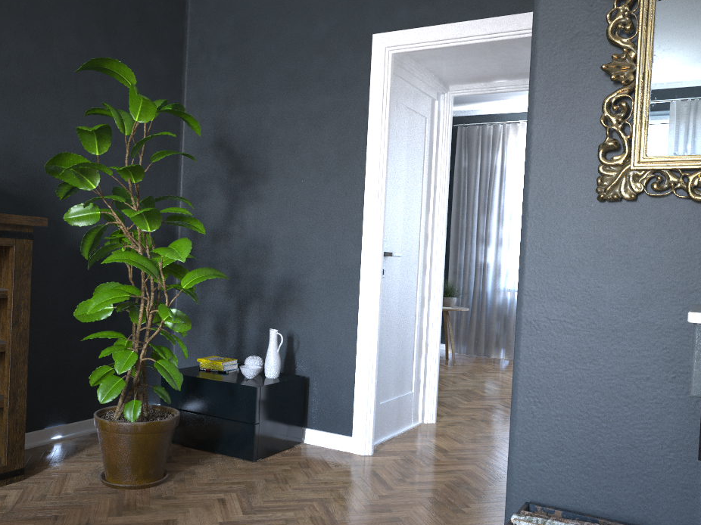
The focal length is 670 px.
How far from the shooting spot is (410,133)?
4.11 meters

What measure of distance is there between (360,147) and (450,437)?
1.83 m

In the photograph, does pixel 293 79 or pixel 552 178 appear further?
pixel 293 79

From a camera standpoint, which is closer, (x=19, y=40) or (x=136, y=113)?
(x=136, y=113)

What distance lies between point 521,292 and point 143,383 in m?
1.80

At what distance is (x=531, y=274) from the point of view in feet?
6.96

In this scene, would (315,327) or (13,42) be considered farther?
(315,327)

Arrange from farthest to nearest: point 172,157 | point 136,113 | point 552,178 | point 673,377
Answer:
1. point 172,157
2. point 136,113
3. point 552,178
4. point 673,377

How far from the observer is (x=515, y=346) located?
2137 millimetres

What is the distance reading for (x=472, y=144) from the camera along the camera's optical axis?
8.14 m

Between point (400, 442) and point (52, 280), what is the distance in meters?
2.14

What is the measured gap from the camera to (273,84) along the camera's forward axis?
158 inches

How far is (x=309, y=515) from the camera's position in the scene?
2707 millimetres

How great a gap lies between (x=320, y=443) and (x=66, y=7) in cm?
272

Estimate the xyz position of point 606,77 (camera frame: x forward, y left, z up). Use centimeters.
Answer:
(203, -76, 55)

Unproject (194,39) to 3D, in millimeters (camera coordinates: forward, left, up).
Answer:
(4307, 1000, 1424)

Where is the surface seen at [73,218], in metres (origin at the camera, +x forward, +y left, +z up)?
(3.18, 1.32, 0.21)

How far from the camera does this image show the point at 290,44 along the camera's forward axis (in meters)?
3.95

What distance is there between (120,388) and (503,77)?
2895mm

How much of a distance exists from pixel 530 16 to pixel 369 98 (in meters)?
0.90

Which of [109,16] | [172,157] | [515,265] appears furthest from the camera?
[515,265]

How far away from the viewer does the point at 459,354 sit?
8.15 m

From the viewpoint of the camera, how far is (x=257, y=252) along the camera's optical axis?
4030 millimetres
